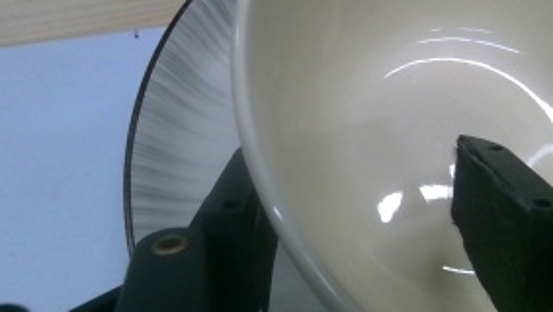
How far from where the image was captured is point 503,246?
72 mm

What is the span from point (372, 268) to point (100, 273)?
0.248 feet

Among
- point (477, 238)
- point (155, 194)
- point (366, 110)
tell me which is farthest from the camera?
point (366, 110)

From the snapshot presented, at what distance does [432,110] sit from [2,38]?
16.2cm

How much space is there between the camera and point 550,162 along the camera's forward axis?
0.120 m

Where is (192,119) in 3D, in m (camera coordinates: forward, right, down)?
(0.116, -0.022, -0.010)

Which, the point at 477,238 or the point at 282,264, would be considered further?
the point at 282,264

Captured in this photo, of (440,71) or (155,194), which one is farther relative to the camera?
(440,71)

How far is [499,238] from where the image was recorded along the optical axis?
0.073m

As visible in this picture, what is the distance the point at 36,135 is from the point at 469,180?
0.408 ft

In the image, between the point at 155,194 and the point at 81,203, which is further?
the point at 81,203

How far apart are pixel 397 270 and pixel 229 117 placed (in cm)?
6.1

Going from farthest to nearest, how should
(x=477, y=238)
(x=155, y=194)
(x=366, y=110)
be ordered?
(x=366, y=110)
(x=155, y=194)
(x=477, y=238)

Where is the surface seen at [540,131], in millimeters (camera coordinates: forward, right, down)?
(125, 84, -8)

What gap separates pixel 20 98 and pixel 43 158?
2.2 cm

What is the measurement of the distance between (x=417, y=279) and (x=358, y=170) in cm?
3.6

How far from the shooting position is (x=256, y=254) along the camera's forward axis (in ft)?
0.238

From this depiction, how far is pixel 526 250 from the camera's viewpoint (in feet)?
0.212

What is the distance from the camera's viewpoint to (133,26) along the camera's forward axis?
174 mm

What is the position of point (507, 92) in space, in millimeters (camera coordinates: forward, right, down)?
(128, 74, -20)

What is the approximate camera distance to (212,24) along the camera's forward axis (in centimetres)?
12.1

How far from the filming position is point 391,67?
0.415ft

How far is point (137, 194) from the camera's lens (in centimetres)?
10.1
